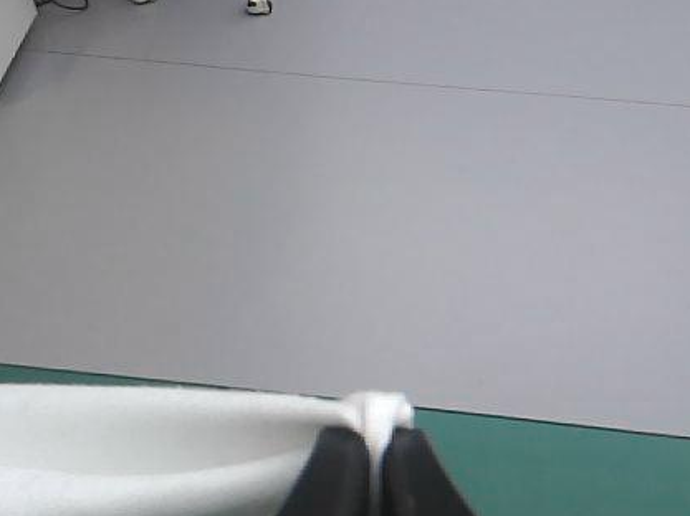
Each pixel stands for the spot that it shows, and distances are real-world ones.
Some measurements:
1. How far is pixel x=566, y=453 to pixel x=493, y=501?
Approximately 6.3 centimetres
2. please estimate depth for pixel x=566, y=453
Approximately 52.3 centimetres
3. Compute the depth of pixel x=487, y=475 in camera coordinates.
Approximately 50.7 centimetres
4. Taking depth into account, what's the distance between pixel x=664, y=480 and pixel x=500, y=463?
Approximately 10.4 centimetres
